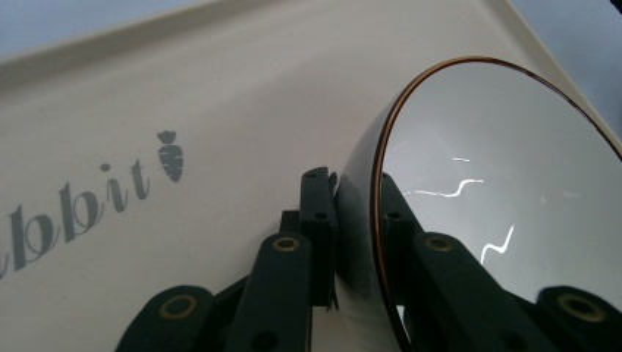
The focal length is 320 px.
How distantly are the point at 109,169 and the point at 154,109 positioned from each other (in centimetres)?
2.8

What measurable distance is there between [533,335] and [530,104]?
80mm

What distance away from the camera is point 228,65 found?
139 mm

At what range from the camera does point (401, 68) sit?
18.1 cm

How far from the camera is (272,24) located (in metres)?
0.155

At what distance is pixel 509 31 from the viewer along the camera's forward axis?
23.3 cm

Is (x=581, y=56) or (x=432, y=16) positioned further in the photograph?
(x=581, y=56)

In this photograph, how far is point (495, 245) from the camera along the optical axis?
0.428 feet

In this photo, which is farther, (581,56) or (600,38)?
(600,38)

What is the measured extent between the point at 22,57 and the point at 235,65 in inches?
2.81

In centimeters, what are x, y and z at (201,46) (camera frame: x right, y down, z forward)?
(-4.7, -5.6, 13.7)

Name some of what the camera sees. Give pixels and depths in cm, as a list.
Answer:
- tray [147, 88]: 12.2 cm
- bowl [498, 182]: 12.3 cm

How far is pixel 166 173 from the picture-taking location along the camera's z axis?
11.6 centimetres

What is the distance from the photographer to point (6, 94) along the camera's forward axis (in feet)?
0.334

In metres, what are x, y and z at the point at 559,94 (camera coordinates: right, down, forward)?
(0.075, -0.025, 0.095)

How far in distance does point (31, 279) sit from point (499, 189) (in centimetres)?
16.1

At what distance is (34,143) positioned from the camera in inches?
4.06
